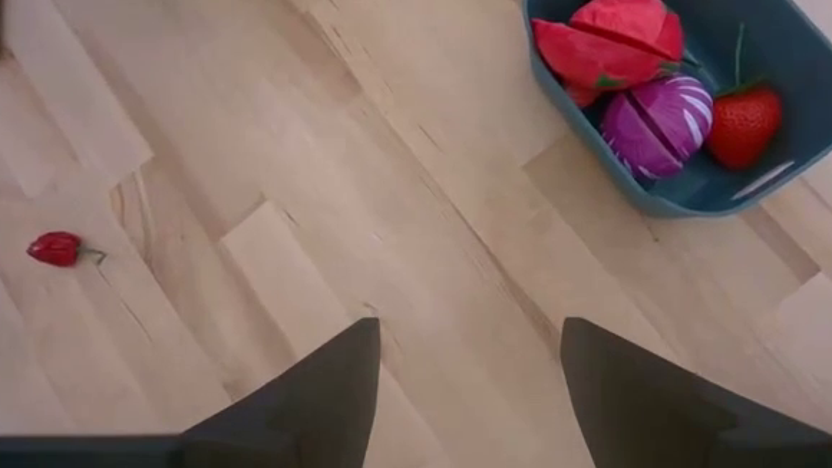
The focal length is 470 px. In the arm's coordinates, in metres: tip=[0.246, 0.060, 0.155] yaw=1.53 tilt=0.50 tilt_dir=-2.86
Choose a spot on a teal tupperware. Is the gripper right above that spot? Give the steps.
Teal tupperware: at (789, 53)
Where the gripper would land: (501, 316)
Offset right in the image ≈ 0.143 m
Offset up in the image ≈ 0.129 m
Image right, in the arm's axes = (cos(yaw), sin(yaw)) = (cos(1.53), sin(1.53)) = (0.041, 0.999)
Image up, in the arm's axes = (-sin(yaw), cos(yaw)) = (-0.999, 0.041)
Move = offset right × image right + offset up × image up = 0.143 × (0.041, 0.999) + 0.129 × (-0.999, 0.041) = (-0.123, 0.148) m
New position = tip + move = (0.246, 0.060) + (-0.123, 0.148) = (0.123, 0.208) m
Distance to move = √((-0.123)² + 0.148²) = 0.192 m
Lined up (within 0.02 m)? 0.192 ≥ 0.02, so no
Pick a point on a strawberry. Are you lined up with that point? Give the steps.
Strawberry: at (748, 111)
Where the gripper would land: (501, 316)
Offset right in the image ≈ 0.127 m
Offset up in the image ≈ 0.104 m
Image right, in the arm's axes = (cos(yaw), sin(yaw)) = (cos(1.53), sin(1.53)) = (0.041, 0.999)
Image up, in the arm's axes = (-sin(yaw), cos(yaw)) = (-0.999, 0.041)
Move = offset right × image right + offset up × image up = 0.127 × (0.041, 0.999) + 0.104 × (-0.999, 0.041) = (-0.099, 0.131) m
New position = tip + move = (0.246, 0.060) + (-0.099, 0.131) = (0.147, 0.191) m
Distance to move = √((-0.099)² + 0.131²) = 0.164 m
Lined up (within 0.02 m)? 0.164 ≥ 0.02, so no
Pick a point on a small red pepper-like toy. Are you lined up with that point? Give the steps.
Small red pepper-like toy: at (56, 249)
Where the gripper would land: (501, 316)
Offset right in the image ≈ -0.283 m
Offset up in the image ≈ 0.040 m
Image right, in the arm's axes = (cos(yaw), sin(yaw)) = (cos(1.53), sin(1.53)) = (0.041, 0.999)
Image up, in the arm's axes = (-sin(yaw), cos(yaw)) = (-0.999, 0.041)
Move = offset right × image right + offset up × image up = -0.283 × (0.041, 0.999) + 0.040 × (-0.999, 0.041) = (-0.052, -0.281) m
New position = tip + move = (0.246, 0.060) + (-0.052, -0.281) = (0.194, -0.221) m
Distance to move = √((-0.052)² + (-0.281)²) = 0.286 m
Lined up (within 0.02 m)? 0.286 ≥ 0.02, so no
